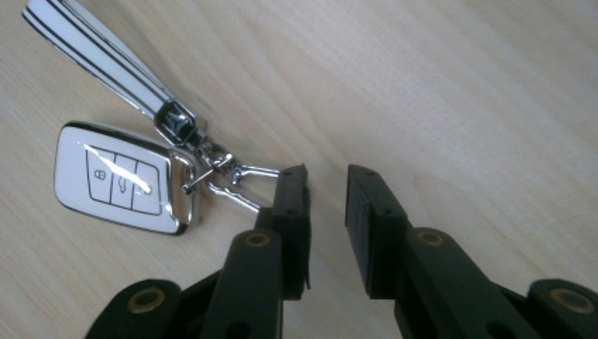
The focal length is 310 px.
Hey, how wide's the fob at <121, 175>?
0.037 m

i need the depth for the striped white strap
0.126 m

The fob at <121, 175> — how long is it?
0.061 m

